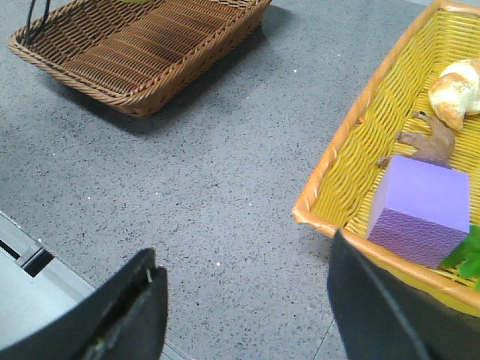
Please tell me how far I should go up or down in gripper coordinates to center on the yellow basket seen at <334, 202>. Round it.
7 centimeters down

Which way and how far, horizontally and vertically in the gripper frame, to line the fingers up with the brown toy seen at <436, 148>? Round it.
19 centimeters right, 3 centimeters down

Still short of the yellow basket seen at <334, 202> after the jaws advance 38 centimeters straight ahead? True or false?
false

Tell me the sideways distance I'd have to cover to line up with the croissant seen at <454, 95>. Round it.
23 centimeters right

